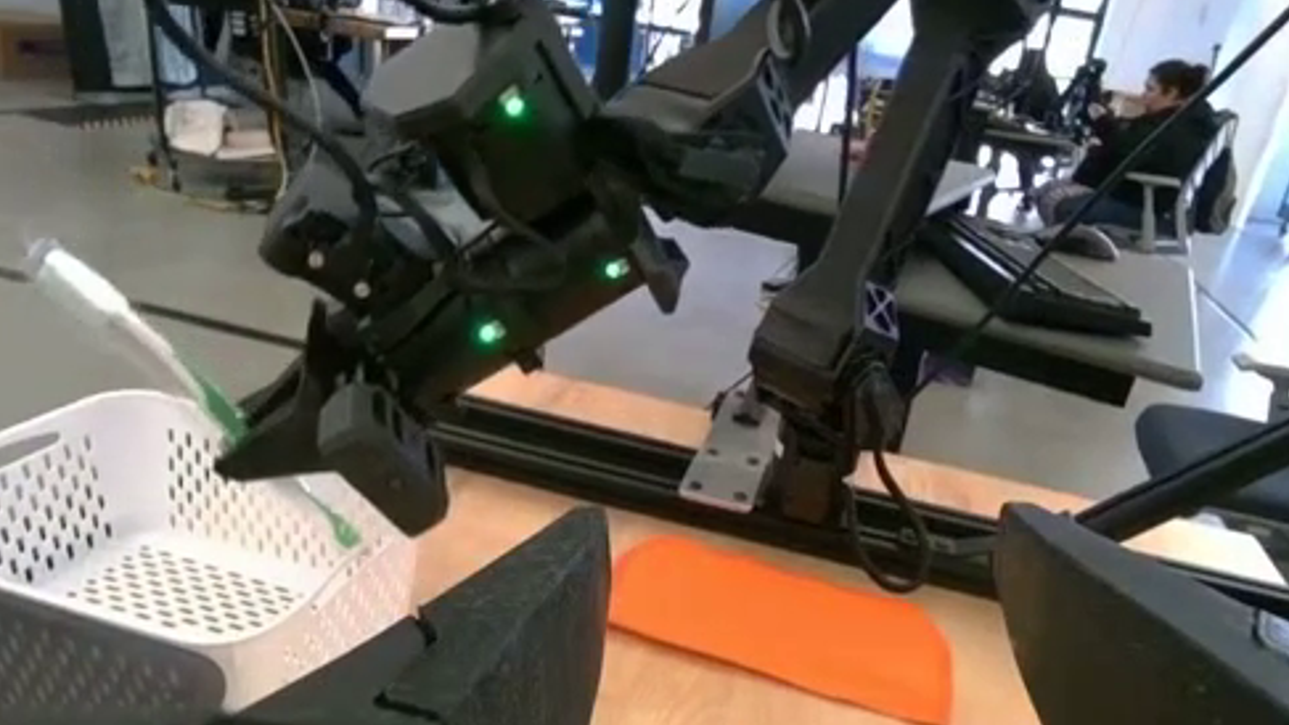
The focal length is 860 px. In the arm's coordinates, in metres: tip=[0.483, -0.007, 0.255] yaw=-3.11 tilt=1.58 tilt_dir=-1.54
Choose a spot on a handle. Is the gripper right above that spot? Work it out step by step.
Handle: pixel (27, 445)
Spot straight below the gripper: below the picture
Gap right in the picture ≈ -0.318 m
Gap up in the picture ≈ 0.272 m
Picture right, in the arm's axes = (cos(yaw), sin(yaw)) = (cos(-3.11), sin(-3.11)) = (-1.000, -0.032)
Picture up, in the arm's axes = (-sin(yaw), cos(yaw)) = (0.032, -1.000)
Move = gap right · picture right + gap up · picture up = -0.318 · (-1.000, -0.032) + 0.272 · (0.032, -1.000) = (0.327, -0.262) m
New position = tip + move = (0.483, -0.007) + (0.327, -0.262) = (0.810, -0.269) m
Distance to move = √(0.327² + (-0.262)²) = 0.419 m
Lined up (within 0.02 m)? 0.419 ≥ 0.02, so no
